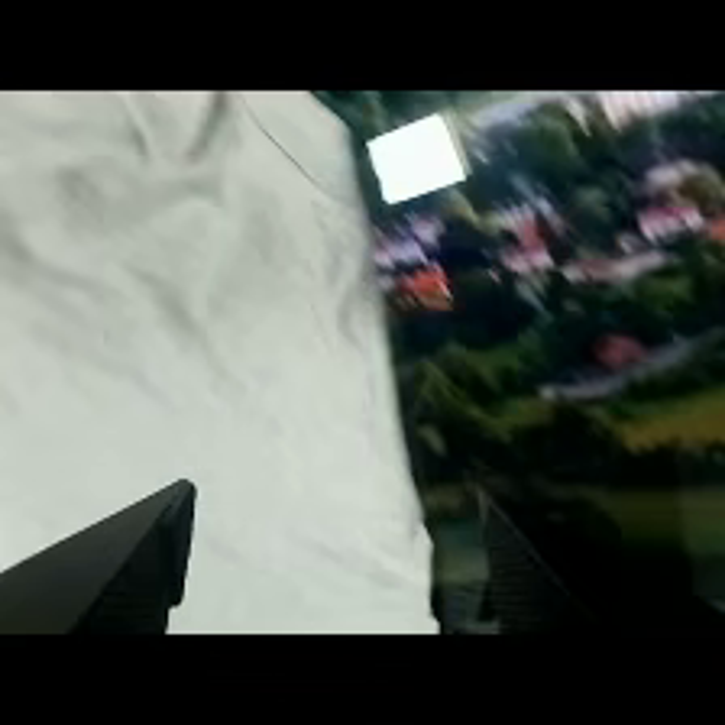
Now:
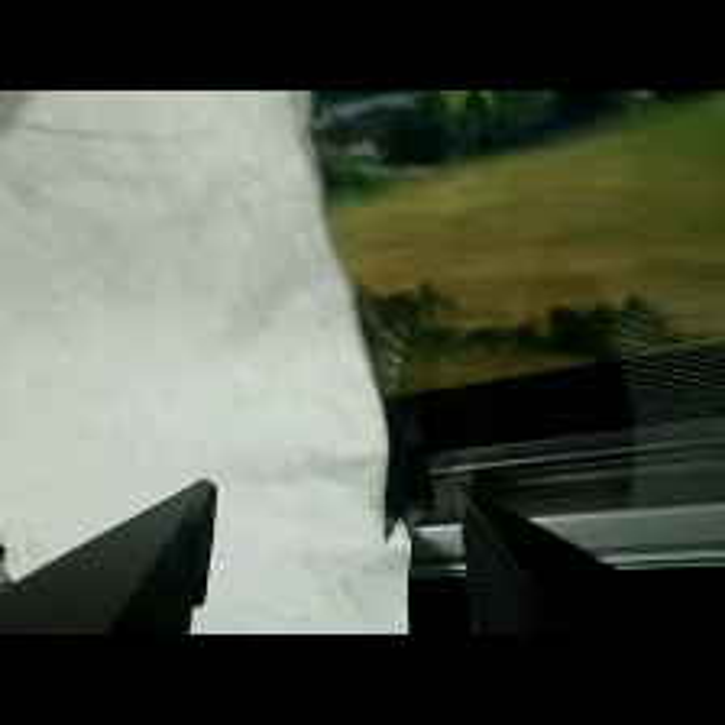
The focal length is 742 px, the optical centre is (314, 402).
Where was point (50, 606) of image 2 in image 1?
on the gripper
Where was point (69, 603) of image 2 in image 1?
on the gripper
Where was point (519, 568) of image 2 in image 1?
on the gripper
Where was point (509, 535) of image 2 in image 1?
on the gripper
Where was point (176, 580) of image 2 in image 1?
on the gripper
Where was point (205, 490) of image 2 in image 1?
on the gripper
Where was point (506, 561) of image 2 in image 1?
on the gripper
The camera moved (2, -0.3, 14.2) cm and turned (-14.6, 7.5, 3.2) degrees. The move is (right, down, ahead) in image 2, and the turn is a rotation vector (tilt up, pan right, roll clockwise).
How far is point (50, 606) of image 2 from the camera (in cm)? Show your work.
In image 1: it moves with the camera, so can't triangulate
Estimated depth ≈ 10.4 cm
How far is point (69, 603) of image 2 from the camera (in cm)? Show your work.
In image 1: it moves with the camera, so can't triangulate
Estimated depth ≈ 10.5 cm
